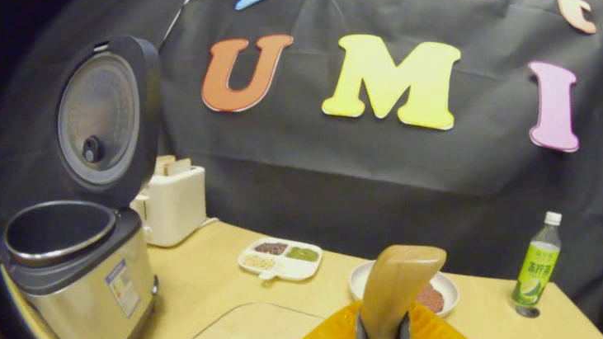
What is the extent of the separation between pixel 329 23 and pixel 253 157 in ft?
1.743

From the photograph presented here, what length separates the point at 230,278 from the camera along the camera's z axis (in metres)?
0.446

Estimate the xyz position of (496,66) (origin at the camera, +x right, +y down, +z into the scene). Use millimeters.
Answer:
(514, -365, 545)

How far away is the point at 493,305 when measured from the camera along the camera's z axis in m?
0.330

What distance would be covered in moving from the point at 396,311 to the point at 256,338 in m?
0.289

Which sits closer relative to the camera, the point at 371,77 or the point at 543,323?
the point at 543,323

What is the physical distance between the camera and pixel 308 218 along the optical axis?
734mm

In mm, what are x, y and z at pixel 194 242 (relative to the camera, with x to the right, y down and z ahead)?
(-273, 184, 585)

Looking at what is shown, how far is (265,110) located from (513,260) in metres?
0.881

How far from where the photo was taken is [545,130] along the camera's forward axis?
18.48 inches

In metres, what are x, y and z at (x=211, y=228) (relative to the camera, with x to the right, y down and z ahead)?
(-0.260, 0.172, 0.694)

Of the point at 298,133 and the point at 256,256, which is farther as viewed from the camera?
the point at 298,133

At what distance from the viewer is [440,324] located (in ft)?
0.286

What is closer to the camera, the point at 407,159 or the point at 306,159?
the point at 407,159

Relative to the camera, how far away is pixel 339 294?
412 millimetres

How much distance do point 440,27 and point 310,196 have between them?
27.65 inches

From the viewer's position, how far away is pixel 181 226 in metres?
0.571

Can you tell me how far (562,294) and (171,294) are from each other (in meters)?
0.821

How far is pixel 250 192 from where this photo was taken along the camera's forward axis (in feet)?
2.629

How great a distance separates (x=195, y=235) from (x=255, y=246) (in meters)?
0.178

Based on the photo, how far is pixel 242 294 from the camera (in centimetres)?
39.8
